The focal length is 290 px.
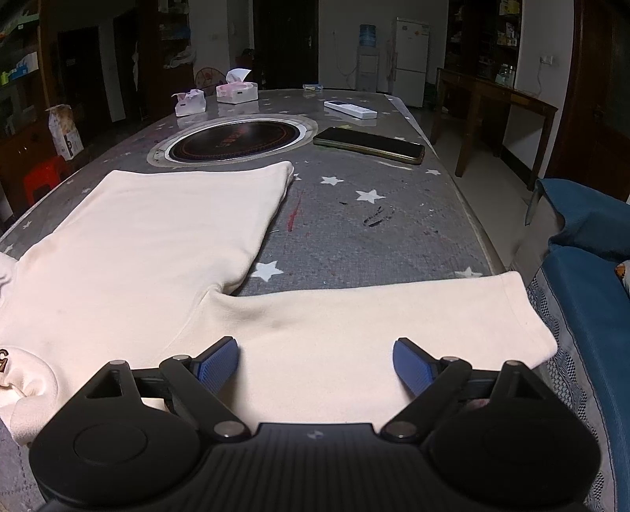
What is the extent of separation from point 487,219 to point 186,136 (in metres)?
1.64

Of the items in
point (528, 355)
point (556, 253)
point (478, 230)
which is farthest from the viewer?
point (556, 253)

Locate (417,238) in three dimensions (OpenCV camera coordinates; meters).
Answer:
(0.090, -0.030, 0.243)

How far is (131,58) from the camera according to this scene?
2794 millimetres

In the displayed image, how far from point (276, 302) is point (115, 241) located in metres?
0.19

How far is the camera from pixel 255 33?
11.197ft

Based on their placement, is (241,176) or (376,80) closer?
(241,176)

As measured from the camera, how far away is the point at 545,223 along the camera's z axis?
2.587 ft

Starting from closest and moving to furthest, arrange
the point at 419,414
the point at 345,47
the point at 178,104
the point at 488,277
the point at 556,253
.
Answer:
the point at 419,414
the point at 488,277
the point at 178,104
the point at 556,253
the point at 345,47

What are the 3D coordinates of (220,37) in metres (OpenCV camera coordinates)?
(-1.290, -3.231, 2.896)

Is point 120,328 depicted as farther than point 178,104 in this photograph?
No

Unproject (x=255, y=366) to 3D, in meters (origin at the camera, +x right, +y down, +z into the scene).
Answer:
(-0.031, 0.050, 0.148)

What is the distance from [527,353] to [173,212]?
0.32 m

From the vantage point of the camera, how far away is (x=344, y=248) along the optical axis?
0.23 m

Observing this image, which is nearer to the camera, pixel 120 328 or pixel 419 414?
pixel 419 414

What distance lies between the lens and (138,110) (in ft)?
10.76

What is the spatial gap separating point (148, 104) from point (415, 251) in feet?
13.29

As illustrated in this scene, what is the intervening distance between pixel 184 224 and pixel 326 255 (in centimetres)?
13.5

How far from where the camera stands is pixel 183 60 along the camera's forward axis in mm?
2934

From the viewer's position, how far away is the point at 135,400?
60 mm

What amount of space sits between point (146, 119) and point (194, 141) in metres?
3.84

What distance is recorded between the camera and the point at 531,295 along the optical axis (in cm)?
82.9

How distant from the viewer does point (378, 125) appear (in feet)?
1.71
